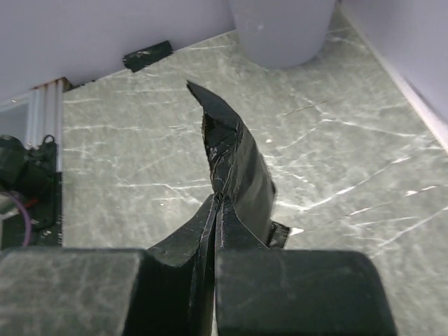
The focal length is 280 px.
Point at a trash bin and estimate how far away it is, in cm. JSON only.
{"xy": [282, 33], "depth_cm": 51.5}
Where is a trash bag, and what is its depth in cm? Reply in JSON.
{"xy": [222, 122], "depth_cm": 15.4}
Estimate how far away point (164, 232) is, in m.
0.490
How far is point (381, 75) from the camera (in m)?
0.551
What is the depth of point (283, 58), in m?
0.576
